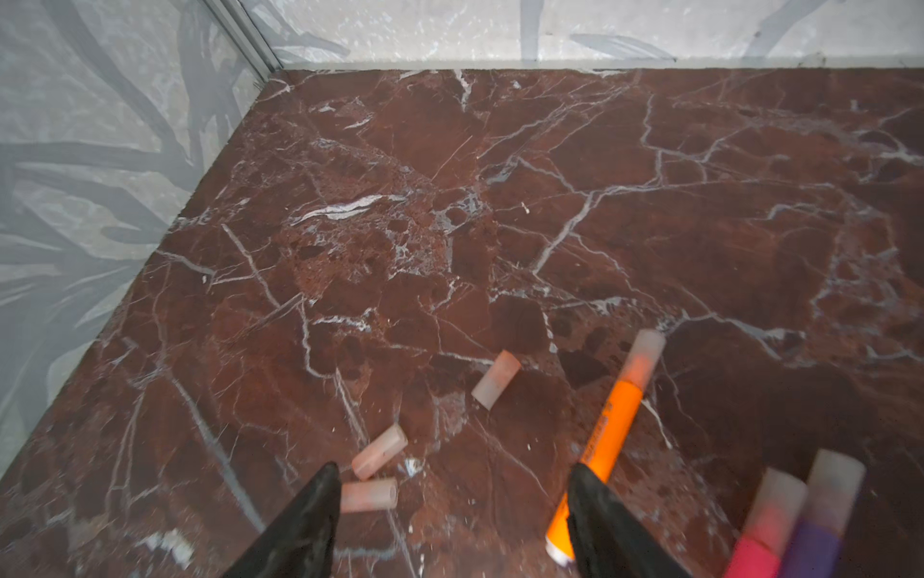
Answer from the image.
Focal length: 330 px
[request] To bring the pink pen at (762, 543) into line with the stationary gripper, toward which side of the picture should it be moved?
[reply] left
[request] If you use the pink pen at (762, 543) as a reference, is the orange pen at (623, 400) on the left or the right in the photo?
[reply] left
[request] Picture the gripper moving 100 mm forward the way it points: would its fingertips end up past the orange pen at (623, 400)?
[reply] yes
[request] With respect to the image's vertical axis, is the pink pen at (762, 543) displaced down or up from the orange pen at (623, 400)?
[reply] down
